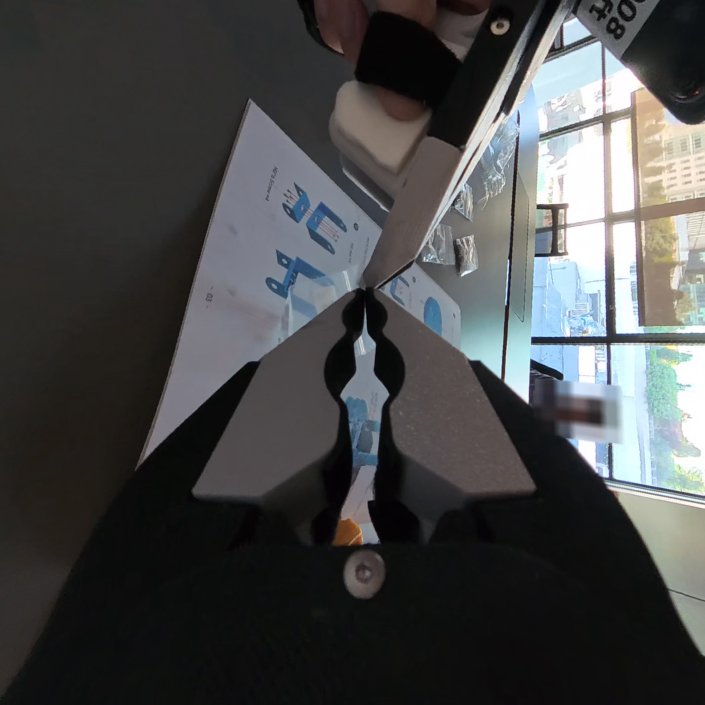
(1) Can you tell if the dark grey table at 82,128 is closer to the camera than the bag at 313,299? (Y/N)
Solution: Y
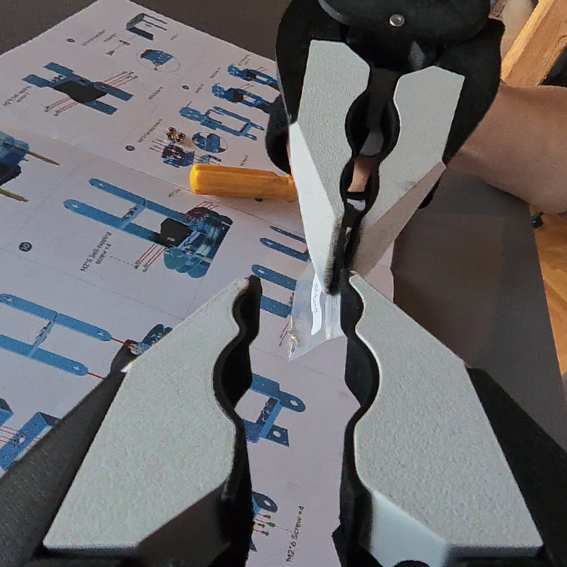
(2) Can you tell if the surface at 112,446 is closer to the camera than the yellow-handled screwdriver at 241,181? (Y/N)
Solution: Y
